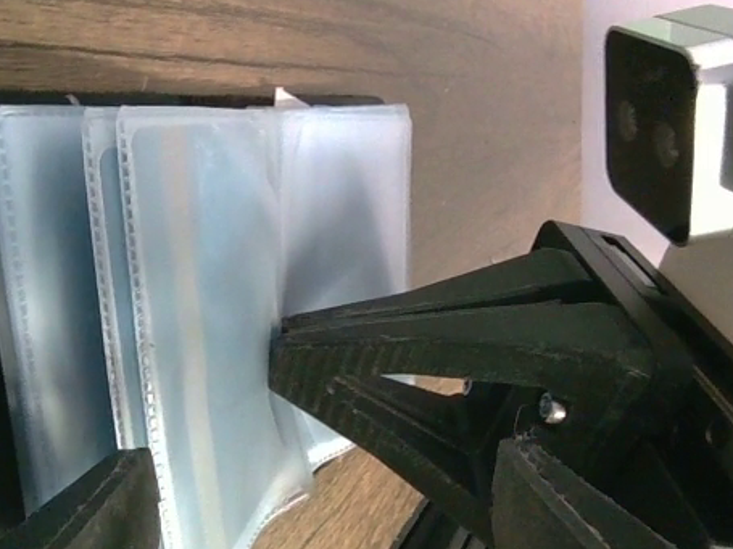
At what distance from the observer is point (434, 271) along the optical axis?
0.906 feet

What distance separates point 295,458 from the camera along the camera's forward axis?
15.8 cm

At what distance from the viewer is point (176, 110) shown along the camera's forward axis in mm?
103

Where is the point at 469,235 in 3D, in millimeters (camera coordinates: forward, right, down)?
(321, 51, -20)

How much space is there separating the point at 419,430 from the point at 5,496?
0.311 ft

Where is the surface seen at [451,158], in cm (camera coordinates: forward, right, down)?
(28.9, 3.8, -5.3)

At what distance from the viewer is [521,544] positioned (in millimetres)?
85

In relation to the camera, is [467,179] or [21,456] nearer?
[21,456]

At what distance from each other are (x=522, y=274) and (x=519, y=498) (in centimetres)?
8.5

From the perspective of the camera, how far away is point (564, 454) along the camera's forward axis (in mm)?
142

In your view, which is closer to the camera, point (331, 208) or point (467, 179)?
point (331, 208)

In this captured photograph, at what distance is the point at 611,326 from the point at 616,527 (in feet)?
0.26

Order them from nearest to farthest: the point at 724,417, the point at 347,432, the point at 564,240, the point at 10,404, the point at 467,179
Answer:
1. the point at 10,404
2. the point at 724,417
3. the point at 347,432
4. the point at 564,240
5. the point at 467,179

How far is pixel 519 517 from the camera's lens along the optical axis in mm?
85

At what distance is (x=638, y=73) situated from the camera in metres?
0.14

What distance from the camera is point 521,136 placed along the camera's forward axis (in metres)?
0.41

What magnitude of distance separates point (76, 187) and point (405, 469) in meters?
0.10

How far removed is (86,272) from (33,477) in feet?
0.10

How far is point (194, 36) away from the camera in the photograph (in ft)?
0.43

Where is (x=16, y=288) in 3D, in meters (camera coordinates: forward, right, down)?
(0.087, -0.050, 0.002)

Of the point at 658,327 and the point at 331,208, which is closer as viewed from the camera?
the point at 658,327

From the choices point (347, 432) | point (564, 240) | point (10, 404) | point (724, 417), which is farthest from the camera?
point (564, 240)

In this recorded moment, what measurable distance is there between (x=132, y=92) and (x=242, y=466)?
8.0 centimetres
